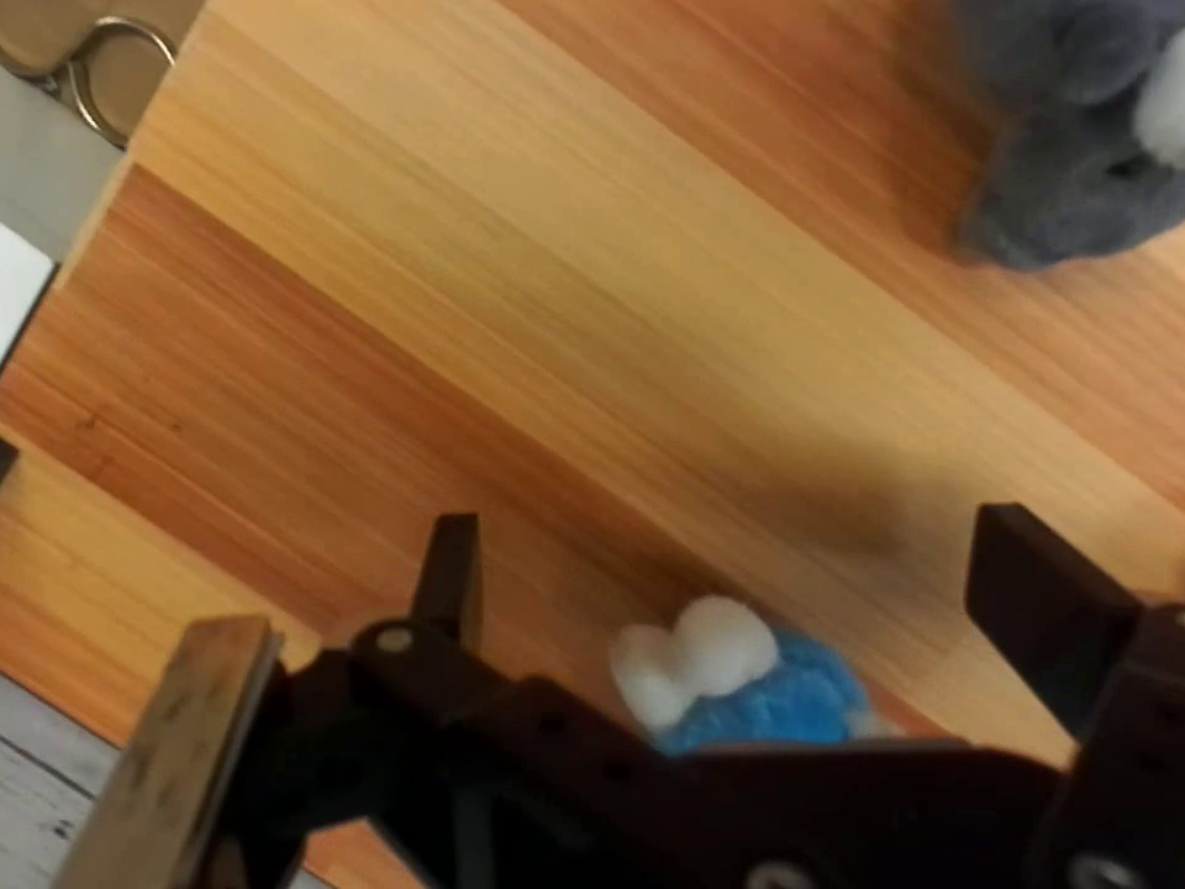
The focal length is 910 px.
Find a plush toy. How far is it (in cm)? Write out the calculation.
Location: (726, 683)
Opposite edges: (615, 680), (845, 664)
Apparent size = √((845 - 615)² + (680 - 664)²) = 231 px
Physical size ≈ 4.4 cm
Depth = focal length · physical size / apparent size = 910 · 4.4 / 231 = 17.3 cm
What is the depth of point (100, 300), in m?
0.175
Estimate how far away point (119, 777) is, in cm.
9.0
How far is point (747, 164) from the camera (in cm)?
16.2
